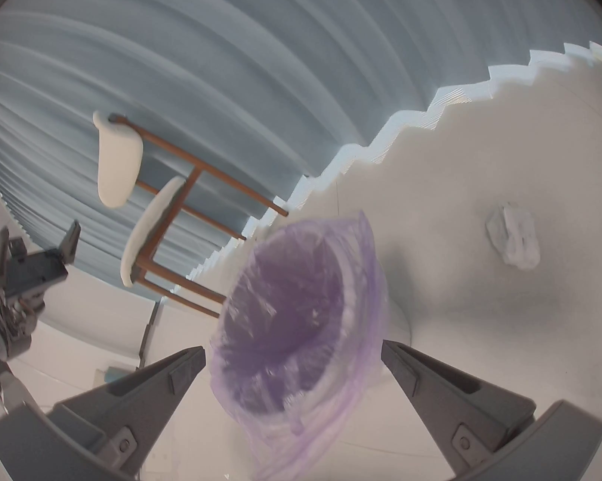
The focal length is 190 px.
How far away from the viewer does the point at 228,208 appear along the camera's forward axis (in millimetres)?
918

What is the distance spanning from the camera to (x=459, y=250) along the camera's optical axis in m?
0.28

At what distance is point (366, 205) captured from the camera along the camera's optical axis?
0.51 meters

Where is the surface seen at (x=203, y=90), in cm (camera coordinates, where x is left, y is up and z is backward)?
(27.3, 43.5, -44.3)

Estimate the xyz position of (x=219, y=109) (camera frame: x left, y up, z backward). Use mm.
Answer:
(274, 450, -565)

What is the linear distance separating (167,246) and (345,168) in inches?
49.18

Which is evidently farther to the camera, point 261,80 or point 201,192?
point 201,192

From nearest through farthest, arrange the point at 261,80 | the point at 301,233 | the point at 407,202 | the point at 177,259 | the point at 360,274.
the point at 360,274 → the point at 301,233 → the point at 407,202 → the point at 261,80 → the point at 177,259

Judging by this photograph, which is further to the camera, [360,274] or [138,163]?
[138,163]

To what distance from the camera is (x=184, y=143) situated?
0.59 meters

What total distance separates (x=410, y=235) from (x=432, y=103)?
45.0cm

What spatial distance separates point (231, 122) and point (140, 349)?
4.27m

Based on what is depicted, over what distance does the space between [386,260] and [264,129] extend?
0.51 meters

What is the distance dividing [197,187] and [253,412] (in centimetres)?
88.4

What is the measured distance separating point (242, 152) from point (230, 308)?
0.58 metres

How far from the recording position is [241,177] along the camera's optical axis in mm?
731

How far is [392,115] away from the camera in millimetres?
555

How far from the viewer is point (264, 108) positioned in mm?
519

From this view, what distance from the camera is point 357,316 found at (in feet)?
0.41

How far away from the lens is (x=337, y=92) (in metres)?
0.45

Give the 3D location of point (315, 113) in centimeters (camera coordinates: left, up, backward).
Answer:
(-5.0, 41.7, -57.7)

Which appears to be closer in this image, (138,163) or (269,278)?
(269,278)

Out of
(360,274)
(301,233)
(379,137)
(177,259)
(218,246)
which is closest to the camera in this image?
(360,274)
